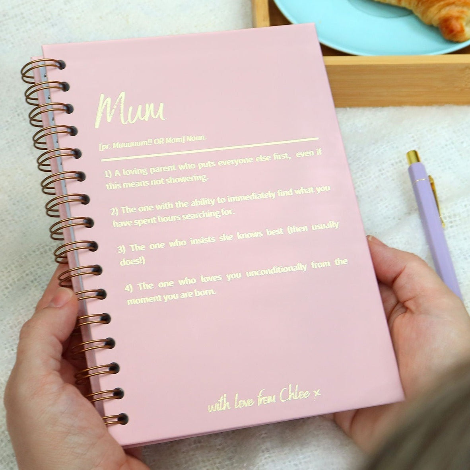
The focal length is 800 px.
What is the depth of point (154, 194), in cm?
41.5
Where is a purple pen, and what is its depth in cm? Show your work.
Pixel: (432, 220)
Edges: (412, 150), (460, 296)
Size in the image = sqrt((460 - 412)^2 + (296 - 150)^2) = 154 px
Actual size: about 9.3 cm
Depth = focal length * actual size / size in the image = 800 * 9.3 / 154 = 48.3 cm
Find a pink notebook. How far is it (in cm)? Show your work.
Pixel: (210, 233)
Edges: (139, 41), (278, 419)
Size in the image = sqrt((278 - 139)^2 + (419 - 41)^2) = 403 px
Actual size: about 20.8 cm
Depth = focal length * actual size / size in the image = 800 * 20.8 / 403 = 41.3 cm
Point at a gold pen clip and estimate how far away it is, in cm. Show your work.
Pixel: (436, 198)
Edges: (429, 175), (443, 226)
Size in the image = sqrt((443 - 429)^2 + (226 - 175)^2) = 53 px
Actual size: about 3.3 cm
Depth = focal length * actual size / size in the image = 800 * 3.3 / 53 = 49.8 cm
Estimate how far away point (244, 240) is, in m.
0.414
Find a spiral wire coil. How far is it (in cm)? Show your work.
Pixel: (69, 222)
Edges: (38, 59), (108, 422)
Size in the image = sqrt((108 - 38)^2 + (422 - 59)^2) = 370 px
Actual size: about 19.1 cm
Depth = focal length * actual size / size in the image = 800 * 19.1 / 370 = 41.3 cm
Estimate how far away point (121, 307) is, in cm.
40.5
